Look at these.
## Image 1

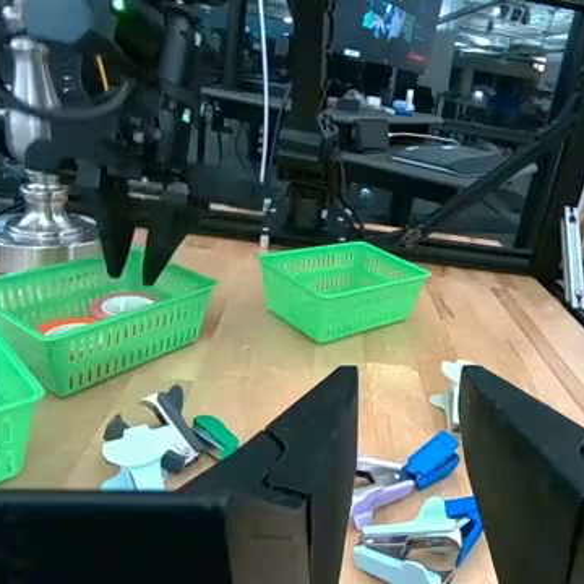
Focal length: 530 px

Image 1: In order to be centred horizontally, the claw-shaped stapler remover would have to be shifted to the left.
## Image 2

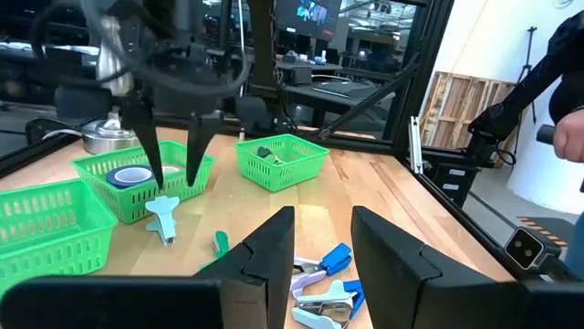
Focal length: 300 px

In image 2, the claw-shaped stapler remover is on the left.
